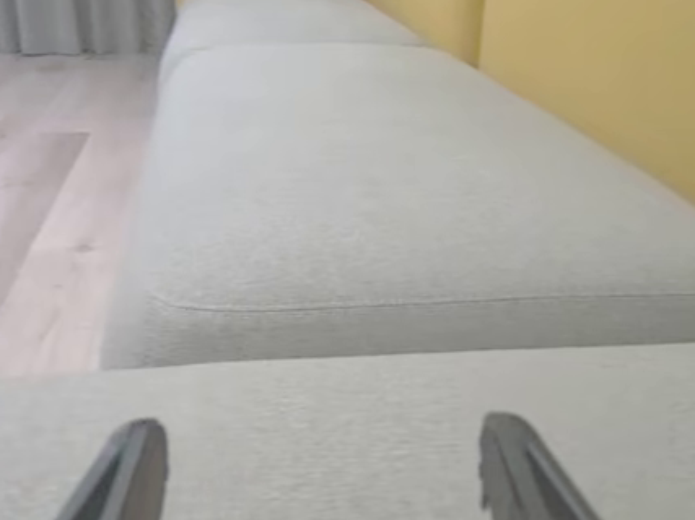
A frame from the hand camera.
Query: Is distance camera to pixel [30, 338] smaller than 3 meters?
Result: yep
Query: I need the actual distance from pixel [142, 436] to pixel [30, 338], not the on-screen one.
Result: The distance is about 1.210 meters.
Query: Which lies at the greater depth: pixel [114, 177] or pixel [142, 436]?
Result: That would be pixel [114, 177].
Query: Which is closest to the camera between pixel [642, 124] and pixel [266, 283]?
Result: Pixel [266, 283] is closer.
